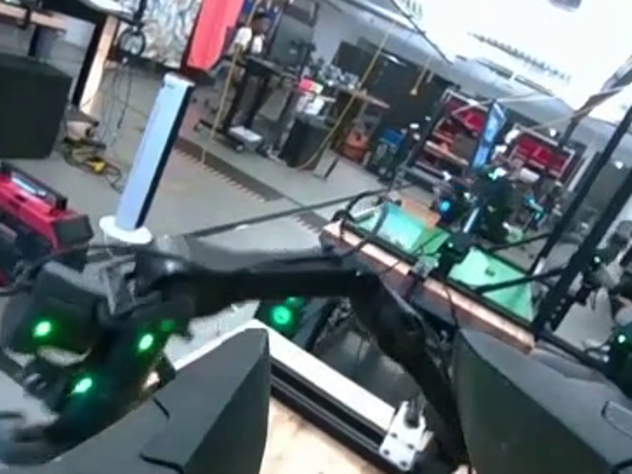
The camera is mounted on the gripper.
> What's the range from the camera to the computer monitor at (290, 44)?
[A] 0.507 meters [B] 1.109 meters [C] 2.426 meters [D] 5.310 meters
[D] 5.310 meters
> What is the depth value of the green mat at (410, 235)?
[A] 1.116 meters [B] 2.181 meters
[B] 2.181 meters
